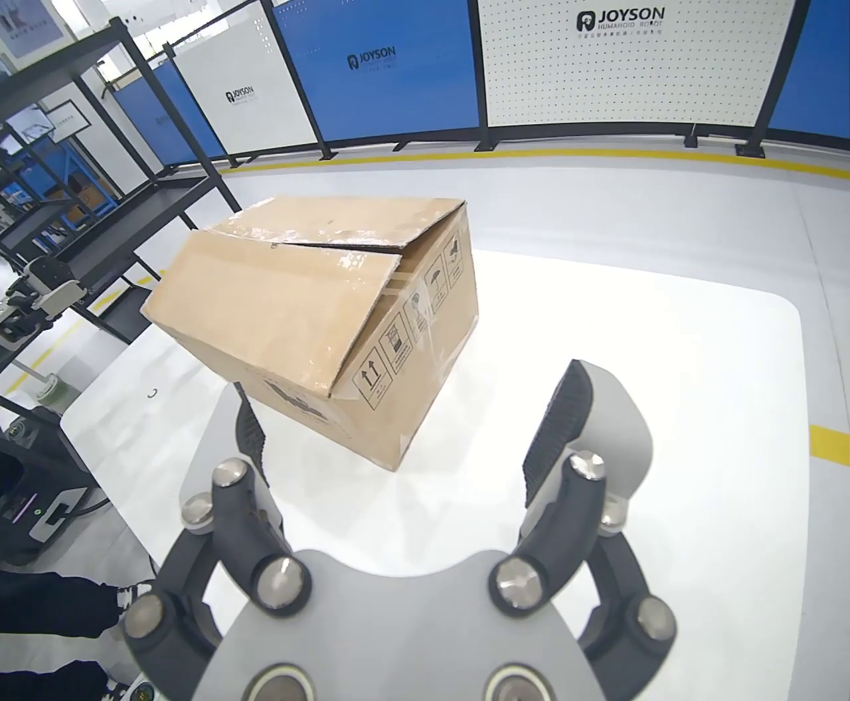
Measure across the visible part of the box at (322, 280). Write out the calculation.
Physical size ~ 34.1 cm
Endpoints: (219, 224), (457, 353)
Apparent size = sqrt((457 - 219)**2 + (353 - 224)**2) = 271 px
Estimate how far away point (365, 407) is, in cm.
26.4
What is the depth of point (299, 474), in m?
0.36
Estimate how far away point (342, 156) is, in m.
2.73
